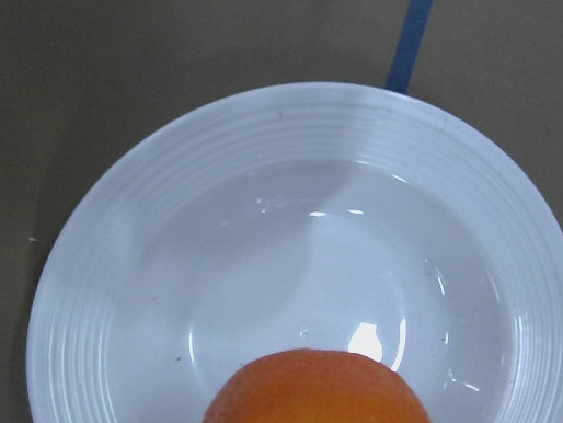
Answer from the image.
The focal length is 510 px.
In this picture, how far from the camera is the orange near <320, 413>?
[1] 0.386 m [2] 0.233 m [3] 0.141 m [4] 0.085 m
3
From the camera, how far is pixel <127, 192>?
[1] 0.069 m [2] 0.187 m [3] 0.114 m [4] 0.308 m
2
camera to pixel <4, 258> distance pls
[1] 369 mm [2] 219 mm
2
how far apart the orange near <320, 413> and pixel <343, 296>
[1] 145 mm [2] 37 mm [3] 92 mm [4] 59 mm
3
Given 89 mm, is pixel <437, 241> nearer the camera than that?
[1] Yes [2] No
2
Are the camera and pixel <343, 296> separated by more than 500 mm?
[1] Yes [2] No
2
